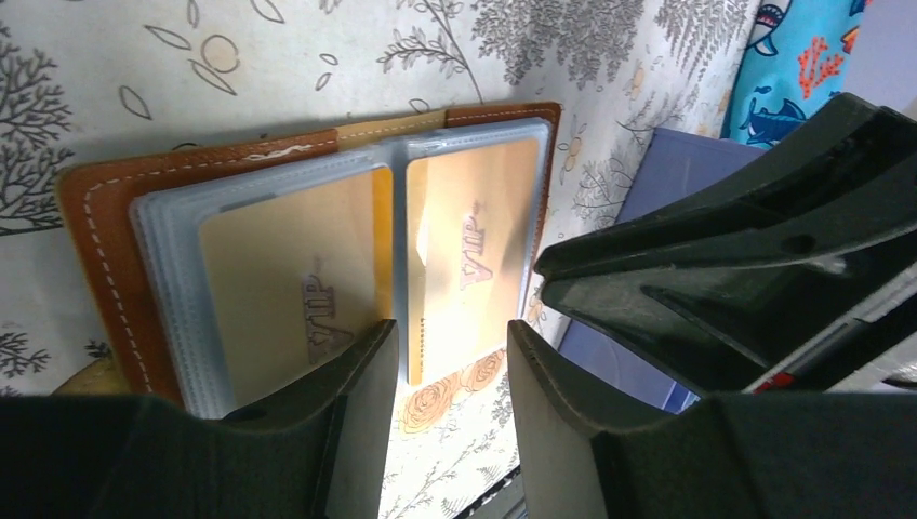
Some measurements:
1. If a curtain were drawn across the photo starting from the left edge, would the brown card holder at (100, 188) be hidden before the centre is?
Yes
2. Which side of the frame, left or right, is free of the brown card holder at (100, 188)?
Right
